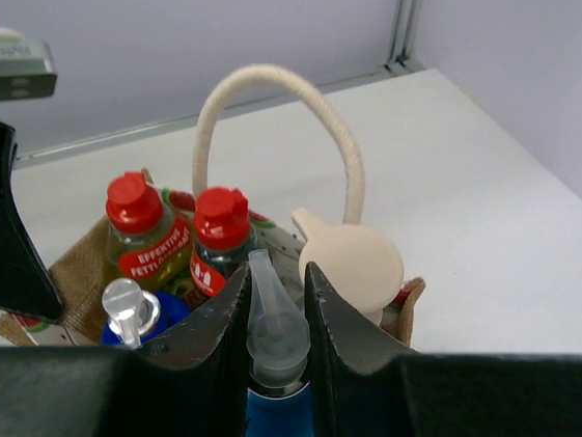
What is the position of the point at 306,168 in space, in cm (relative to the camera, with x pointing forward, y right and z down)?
(52.0, 2.0, -6.4)

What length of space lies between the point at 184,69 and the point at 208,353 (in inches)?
23.98

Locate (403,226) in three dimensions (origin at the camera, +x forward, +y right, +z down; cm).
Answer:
(46.0, 12.7, 0.9)

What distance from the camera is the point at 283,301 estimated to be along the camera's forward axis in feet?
0.41

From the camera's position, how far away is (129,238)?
23.5 cm

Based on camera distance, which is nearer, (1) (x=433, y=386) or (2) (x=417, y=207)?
(1) (x=433, y=386)

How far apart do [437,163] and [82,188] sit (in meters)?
0.45

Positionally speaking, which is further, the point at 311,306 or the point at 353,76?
the point at 353,76

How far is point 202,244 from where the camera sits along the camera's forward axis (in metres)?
0.22

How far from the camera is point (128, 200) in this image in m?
0.22

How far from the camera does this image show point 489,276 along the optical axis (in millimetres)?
418

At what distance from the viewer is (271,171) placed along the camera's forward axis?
51.7 cm

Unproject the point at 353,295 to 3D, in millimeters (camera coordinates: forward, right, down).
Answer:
(179, 27, 34)

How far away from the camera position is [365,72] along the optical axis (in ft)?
2.39

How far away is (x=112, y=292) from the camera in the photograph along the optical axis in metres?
0.20

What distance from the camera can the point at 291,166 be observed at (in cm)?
52.3

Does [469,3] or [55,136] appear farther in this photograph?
[55,136]

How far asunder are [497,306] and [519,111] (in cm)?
27.9

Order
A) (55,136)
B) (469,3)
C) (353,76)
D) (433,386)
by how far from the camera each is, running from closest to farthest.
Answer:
(433,386) → (469,3) → (55,136) → (353,76)

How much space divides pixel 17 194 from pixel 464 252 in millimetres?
535

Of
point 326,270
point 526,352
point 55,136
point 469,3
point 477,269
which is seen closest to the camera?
point 326,270

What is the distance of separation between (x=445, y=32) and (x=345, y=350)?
66.0 centimetres

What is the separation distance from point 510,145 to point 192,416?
0.59 meters
